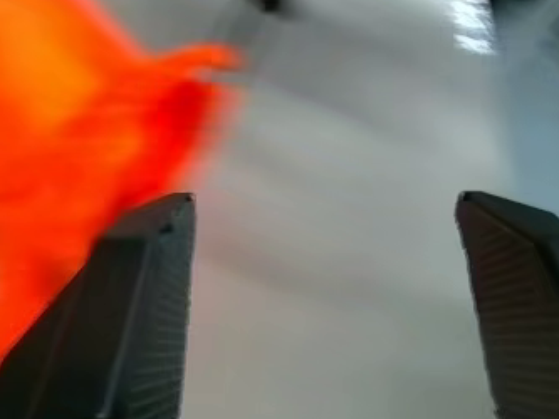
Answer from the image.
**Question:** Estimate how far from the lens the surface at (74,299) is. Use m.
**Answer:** Close to 0.070 m.

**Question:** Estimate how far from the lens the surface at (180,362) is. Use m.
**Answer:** Close to 0.082 m.

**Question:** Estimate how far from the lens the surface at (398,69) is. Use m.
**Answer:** Close to 0.344 m.

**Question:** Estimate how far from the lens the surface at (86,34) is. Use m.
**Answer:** Close to 0.231 m.

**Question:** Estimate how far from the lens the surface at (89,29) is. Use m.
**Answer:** Close to 0.235 m.

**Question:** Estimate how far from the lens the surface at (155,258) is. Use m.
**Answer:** Close to 0.075 m.

